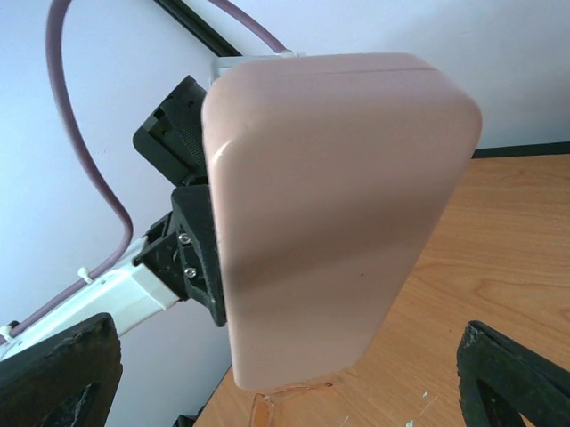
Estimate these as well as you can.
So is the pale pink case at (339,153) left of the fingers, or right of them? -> The side of the gripper that the pale pink case is on is the right.
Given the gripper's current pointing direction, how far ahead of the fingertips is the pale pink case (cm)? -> The fingertips would draw even with the pale pink case after a forward move of 0.6 cm.
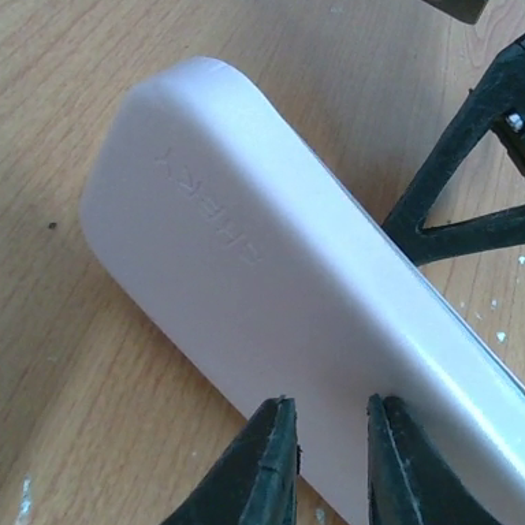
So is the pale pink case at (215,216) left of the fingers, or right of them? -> The side of the gripper that the pale pink case is on is the left.
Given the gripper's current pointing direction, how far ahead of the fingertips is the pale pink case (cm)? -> The fingertips would draw even with the pale pink case after a forward move of 2.1 cm.
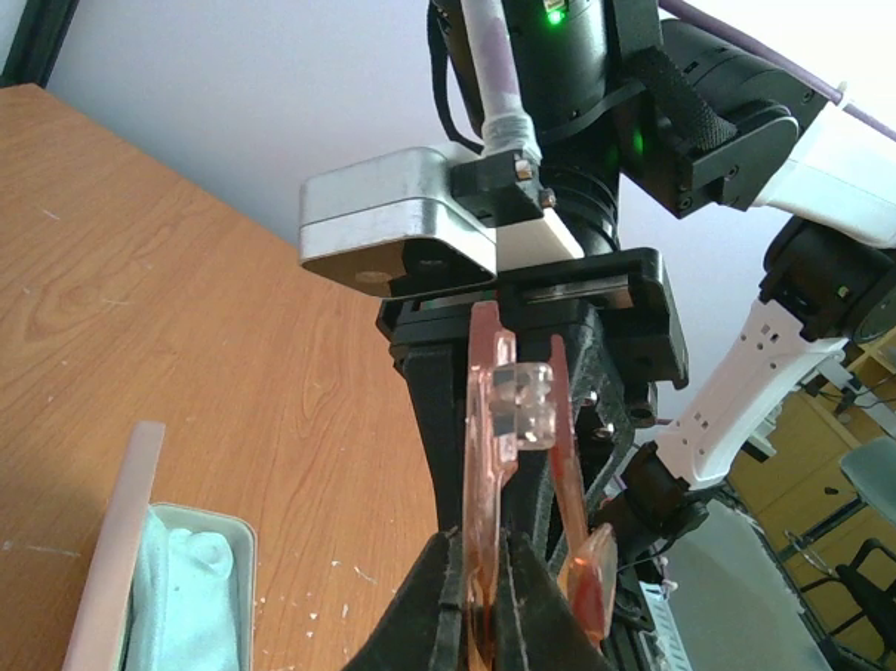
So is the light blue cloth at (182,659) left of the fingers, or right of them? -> The side of the gripper that the light blue cloth is on is the left.
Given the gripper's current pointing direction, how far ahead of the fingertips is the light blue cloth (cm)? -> The fingertips would draw even with the light blue cloth after a forward move of 11.8 cm.
